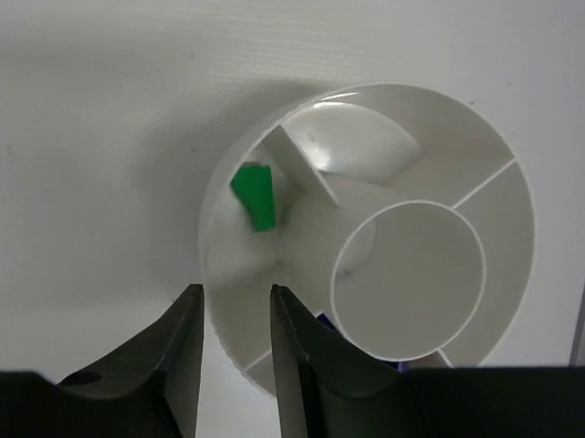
(1) Are my finger tips less than 1.9 inches off from the divided white dish at (x=403, y=90)?
A) No B) Yes
Solution: A)
(2) how much to nudge the hand left or right for the green lego at (x=255, y=196)
Solution: 0.4 inches to the right.
(3) gripper pushed 2 inches where it points... still short of the green lego at (x=255, y=196)?
A) Yes B) No
Solution: A)
